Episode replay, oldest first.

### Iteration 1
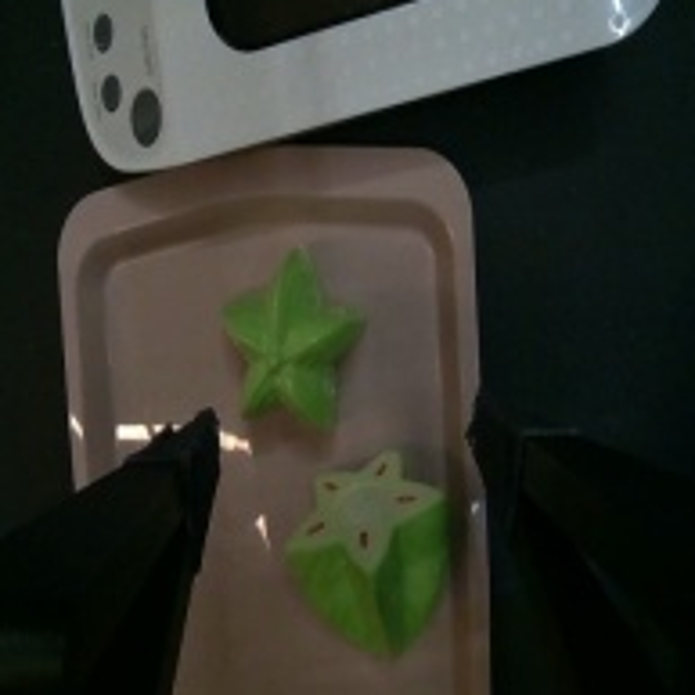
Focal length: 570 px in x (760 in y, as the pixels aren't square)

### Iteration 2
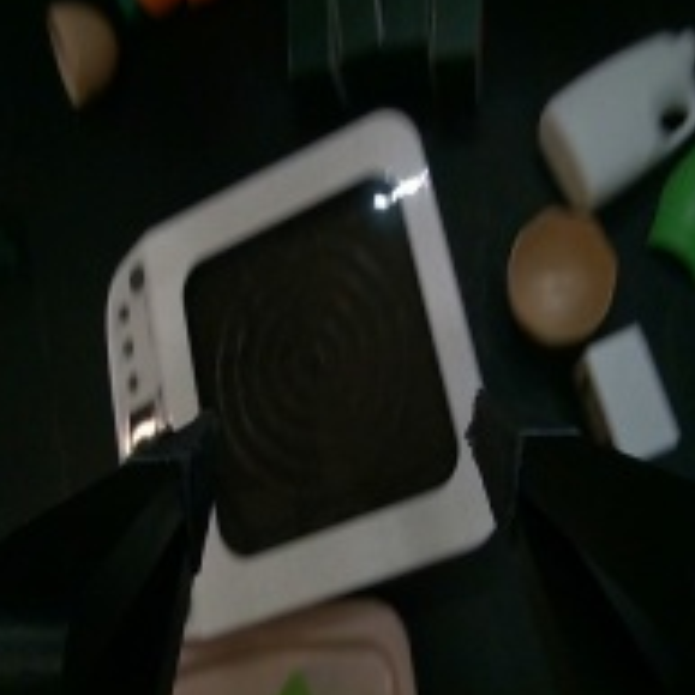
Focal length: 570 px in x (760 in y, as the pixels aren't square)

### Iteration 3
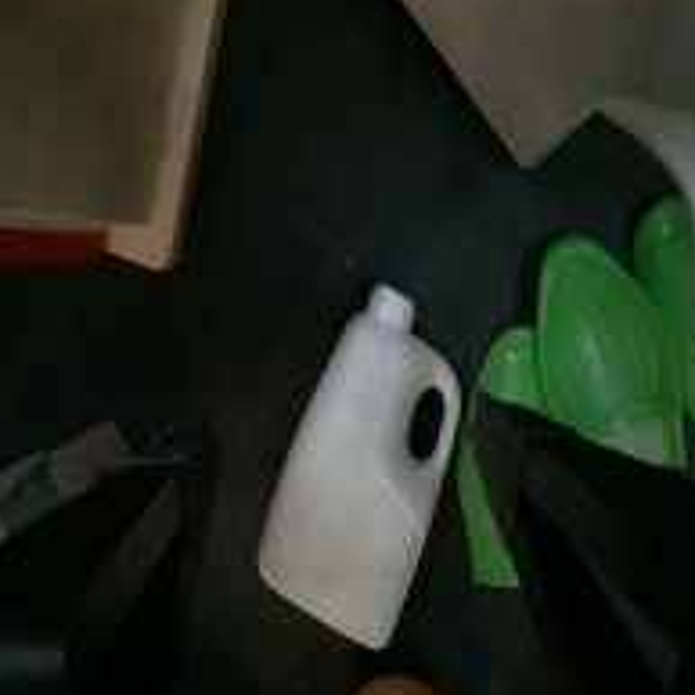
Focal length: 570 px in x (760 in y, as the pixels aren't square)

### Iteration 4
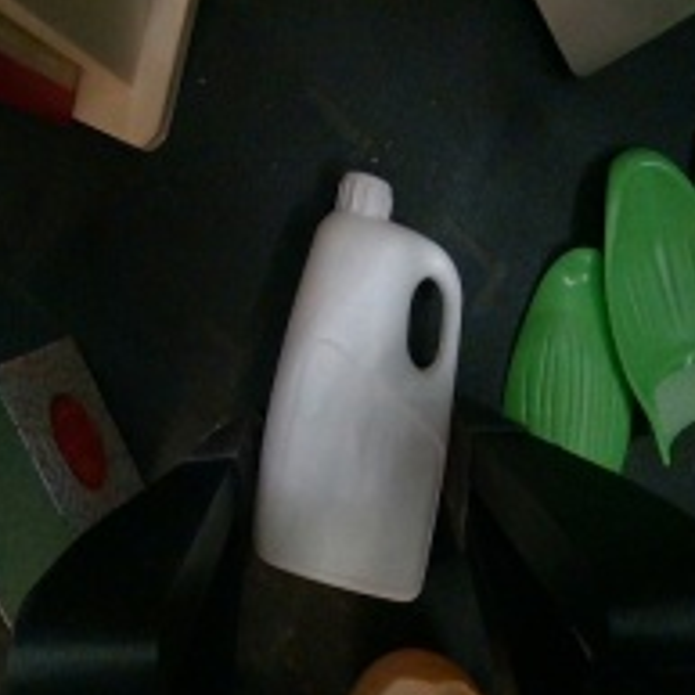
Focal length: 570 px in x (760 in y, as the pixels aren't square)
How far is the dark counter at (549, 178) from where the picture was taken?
Approx. 14.1 centimetres.

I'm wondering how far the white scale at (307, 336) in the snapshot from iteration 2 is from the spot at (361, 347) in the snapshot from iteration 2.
Approx. 2.8 centimetres.

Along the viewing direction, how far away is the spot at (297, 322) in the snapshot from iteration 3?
Approx. 17.0 centimetres.

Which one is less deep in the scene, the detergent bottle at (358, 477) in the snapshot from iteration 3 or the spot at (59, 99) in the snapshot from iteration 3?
The spot at (59, 99) in the snapshot from iteration 3.

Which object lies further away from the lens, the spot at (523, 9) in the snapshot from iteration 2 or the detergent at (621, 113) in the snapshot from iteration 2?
The spot at (523, 9) in the snapshot from iteration 2.

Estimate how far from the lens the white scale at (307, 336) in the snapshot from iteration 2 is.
Approx. 27.4 centimetres.

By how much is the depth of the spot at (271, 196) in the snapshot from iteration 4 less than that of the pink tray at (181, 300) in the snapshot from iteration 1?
8.8 centimetres.

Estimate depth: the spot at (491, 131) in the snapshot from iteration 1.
Approx. 20.5 centimetres.

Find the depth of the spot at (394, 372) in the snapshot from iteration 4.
Approx. 12.0 centimetres.

